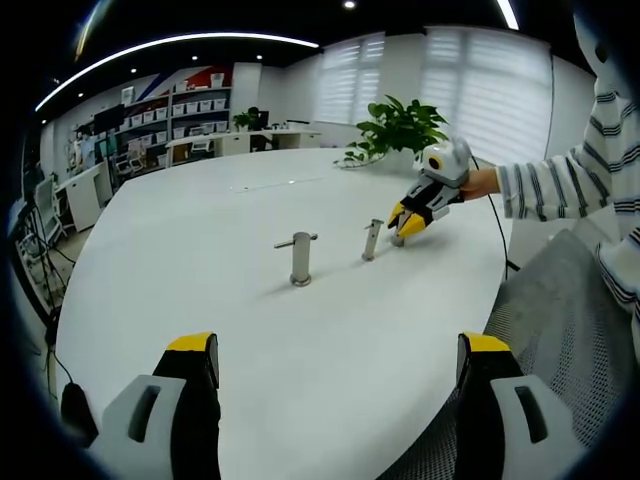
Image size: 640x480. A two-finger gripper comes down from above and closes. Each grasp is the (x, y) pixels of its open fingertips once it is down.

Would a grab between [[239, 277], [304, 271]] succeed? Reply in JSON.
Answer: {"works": false, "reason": "slips"}

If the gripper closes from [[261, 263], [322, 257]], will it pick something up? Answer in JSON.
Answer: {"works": true}

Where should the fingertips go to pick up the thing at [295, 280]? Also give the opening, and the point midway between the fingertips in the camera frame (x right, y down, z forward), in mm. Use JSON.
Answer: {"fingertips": [[279, 252], [318, 268]], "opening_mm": 54, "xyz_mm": [-42, 18, 240]}

